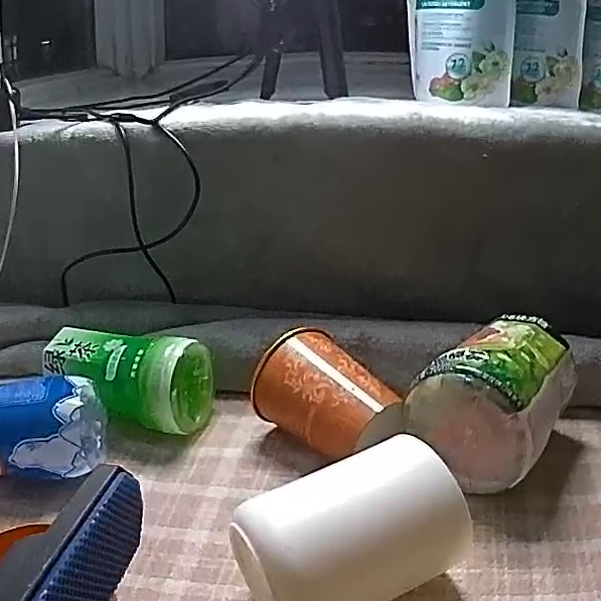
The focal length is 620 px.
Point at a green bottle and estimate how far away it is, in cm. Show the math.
Location: (156, 385)
Edge pixels: (125, 418), (132, 336)
Span in the image = √((132 - 125)² + (418 - 336)²) = 82 px
Physical span ≈ 5.4 cm
Depth = focal length × physical span / span in the image = 620 × 5.4 / 82 = 40.8 cm
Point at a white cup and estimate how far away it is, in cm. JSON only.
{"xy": [363, 531], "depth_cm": 24.8}
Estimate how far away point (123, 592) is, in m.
0.280
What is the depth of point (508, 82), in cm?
49.3
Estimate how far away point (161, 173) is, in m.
0.432
